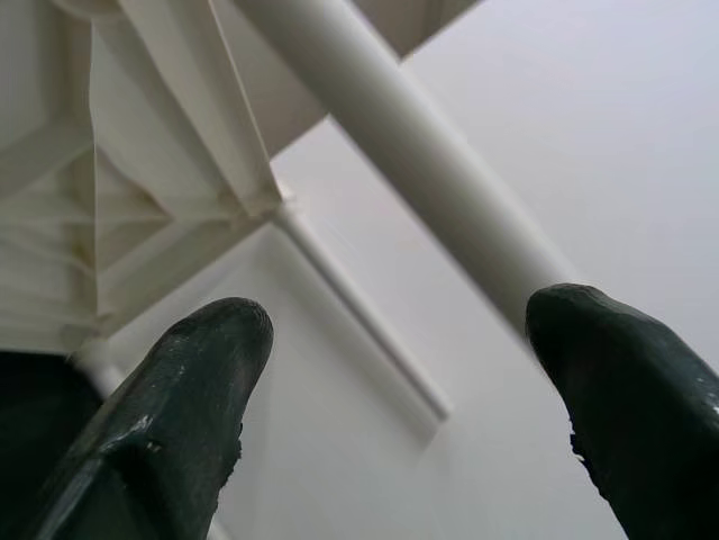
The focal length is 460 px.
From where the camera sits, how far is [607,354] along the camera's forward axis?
74 millimetres

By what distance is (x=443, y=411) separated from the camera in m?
0.618

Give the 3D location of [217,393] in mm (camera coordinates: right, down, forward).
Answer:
(-23, 21, 72)

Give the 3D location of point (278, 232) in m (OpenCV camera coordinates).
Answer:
(-0.126, -0.046, 0.683)

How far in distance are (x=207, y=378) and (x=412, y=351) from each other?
1.934ft

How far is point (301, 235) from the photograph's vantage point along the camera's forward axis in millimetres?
673

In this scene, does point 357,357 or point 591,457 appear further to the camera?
point 357,357

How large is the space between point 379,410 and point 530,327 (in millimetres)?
560

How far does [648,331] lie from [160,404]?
0.071m

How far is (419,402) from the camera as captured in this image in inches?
24.66

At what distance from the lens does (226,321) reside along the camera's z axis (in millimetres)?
82

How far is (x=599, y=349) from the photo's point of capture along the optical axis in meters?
0.076

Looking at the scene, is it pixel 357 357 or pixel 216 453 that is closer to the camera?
pixel 216 453

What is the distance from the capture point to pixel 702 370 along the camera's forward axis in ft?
0.204

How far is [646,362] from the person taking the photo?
65 mm

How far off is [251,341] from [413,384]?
1.855 ft

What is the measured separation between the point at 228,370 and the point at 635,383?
0.209 feet

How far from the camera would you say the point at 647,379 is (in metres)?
0.065

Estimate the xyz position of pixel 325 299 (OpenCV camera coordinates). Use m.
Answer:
(-0.054, 0.054, 0.669)

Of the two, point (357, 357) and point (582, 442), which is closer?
point (582, 442)
